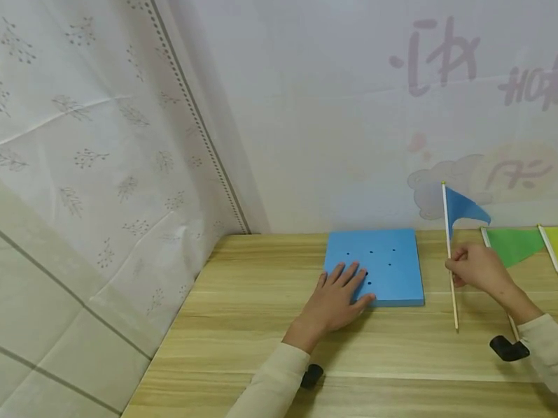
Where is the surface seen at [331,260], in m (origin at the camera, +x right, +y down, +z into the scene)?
(0.112, 0.123, 0.699)

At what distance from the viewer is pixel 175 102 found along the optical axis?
636 mm

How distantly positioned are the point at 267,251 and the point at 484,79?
0.60 metres

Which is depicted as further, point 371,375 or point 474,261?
point 371,375

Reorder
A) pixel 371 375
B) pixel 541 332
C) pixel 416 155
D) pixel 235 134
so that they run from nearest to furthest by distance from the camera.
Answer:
pixel 541 332, pixel 371 375, pixel 416 155, pixel 235 134

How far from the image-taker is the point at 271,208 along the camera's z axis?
2.553 ft

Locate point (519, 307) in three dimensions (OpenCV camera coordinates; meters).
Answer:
(0.336, 0.157, 0.406)

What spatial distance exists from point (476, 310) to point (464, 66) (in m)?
0.48

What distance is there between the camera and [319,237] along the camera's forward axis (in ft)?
2.60

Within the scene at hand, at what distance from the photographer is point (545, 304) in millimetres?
515

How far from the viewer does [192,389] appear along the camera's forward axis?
596mm

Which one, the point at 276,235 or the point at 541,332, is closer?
the point at 541,332

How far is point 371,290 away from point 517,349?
25.9cm

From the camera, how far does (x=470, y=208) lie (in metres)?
0.62

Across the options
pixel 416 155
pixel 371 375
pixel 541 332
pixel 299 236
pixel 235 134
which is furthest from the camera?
pixel 299 236

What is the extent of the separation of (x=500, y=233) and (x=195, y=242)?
27.13 inches

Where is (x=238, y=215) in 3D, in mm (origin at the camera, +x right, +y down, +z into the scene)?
(-94, 18, 842)

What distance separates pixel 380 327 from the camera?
1.883 ft

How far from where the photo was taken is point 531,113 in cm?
49.6

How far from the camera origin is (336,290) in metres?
0.58

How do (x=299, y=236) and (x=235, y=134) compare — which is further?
(x=299, y=236)

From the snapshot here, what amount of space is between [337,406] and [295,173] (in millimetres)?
460

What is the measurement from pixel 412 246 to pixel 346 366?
0.30 meters
